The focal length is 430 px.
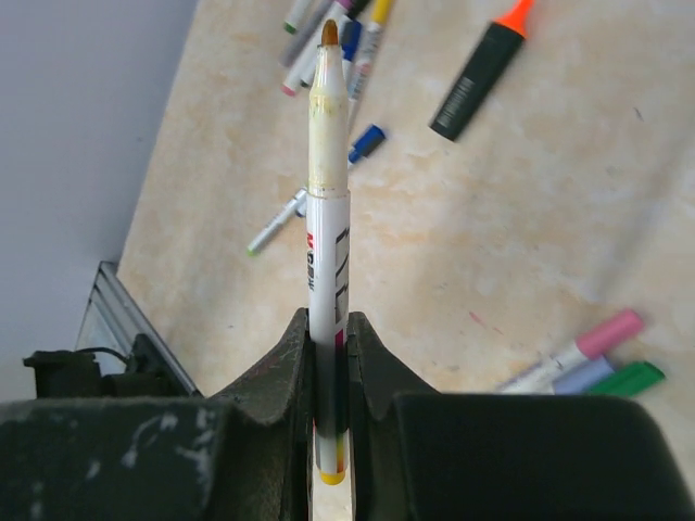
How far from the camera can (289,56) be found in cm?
41.4

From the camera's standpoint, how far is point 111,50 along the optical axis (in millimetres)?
593

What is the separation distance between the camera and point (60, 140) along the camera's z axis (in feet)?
1.96

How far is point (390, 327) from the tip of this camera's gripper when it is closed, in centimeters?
16.4

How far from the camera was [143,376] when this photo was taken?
49.8 cm

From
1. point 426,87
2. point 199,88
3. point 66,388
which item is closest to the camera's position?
point 426,87

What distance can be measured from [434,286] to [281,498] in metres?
0.24

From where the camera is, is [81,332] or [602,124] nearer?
[602,124]

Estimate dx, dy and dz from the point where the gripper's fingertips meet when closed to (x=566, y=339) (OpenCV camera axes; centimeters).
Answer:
(12.3, 2.1, 8.2)

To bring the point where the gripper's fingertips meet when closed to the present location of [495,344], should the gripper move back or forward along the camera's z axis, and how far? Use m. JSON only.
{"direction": "forward", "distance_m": 0.107}

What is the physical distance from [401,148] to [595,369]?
7.74 inches

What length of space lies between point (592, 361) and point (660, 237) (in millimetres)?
70

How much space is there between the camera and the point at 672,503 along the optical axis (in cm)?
3.0

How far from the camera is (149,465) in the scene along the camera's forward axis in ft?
0.10

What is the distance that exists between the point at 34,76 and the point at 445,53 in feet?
1.80

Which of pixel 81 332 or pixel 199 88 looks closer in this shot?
pixel 199 88

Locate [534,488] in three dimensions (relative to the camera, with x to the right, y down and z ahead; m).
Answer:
(0.014, 0.016, 0.031)

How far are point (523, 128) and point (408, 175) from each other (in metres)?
0.09

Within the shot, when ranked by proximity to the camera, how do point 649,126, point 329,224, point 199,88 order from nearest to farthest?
point 329,224, point 649,126, point 199,88

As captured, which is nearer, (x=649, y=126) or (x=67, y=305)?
(x=649, y=126)

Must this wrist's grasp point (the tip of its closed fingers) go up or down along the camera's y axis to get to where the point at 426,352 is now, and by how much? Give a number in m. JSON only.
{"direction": "down", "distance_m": 0.039}

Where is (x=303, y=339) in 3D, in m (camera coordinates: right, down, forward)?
(-0.012, 0.020, 0.116)

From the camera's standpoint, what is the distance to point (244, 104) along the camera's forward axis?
471 millimetres

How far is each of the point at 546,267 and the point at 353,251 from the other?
5.80 inches

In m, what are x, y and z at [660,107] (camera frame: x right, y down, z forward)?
(0.159, -0.079, 0.214)

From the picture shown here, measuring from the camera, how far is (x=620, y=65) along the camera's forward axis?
0.748ft

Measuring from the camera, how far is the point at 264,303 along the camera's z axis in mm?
408
